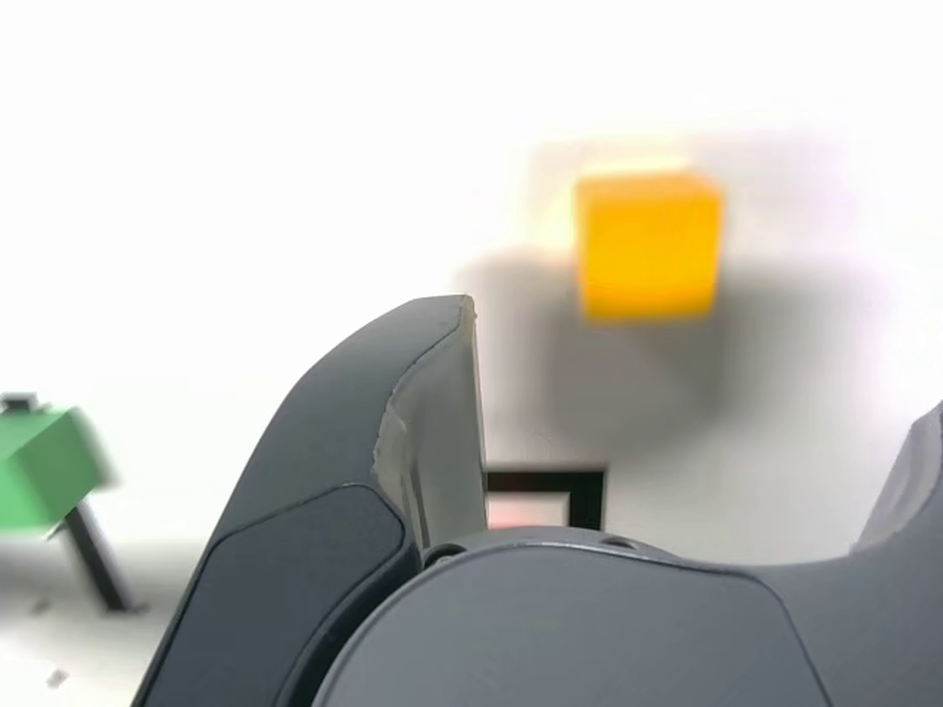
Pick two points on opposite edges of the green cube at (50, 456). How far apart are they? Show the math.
True size ≈ 5.3 cm
Opposite edges: (48, 411), (53, 524)
Size in pixels = √((53 - 48)² + (524 - 411)²) = 113 px
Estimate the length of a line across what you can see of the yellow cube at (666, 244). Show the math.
True size ≈ 4.1 cm
Opposite edges: (580, 248), (718, 243)
Size in pixels = √((718 - 580)² + (248 - 243)²) = 138 px
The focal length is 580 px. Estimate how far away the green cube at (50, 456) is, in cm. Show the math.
Distance from the camera = focal length · true size / size in pixels = 580 · 5.3 / 113 = 27.2 cm
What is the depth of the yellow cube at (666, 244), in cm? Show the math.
Distance from the camera = focal length · true size / size in pixels = 580 · 4.1 / 138 = 17.2 cm
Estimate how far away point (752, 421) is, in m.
0.245
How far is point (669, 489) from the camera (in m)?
0.264
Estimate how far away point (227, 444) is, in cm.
27.3
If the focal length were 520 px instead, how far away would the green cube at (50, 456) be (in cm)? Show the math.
Distance from the camera = focal length · true size / size in pixels = 520 · 5.3 / 113 = 24.4 cm
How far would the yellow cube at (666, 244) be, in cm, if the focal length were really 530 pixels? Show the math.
Distance from the camera = focal length · true size / size in pixels = 530 · 4.1 / 138 = 15.7 cm
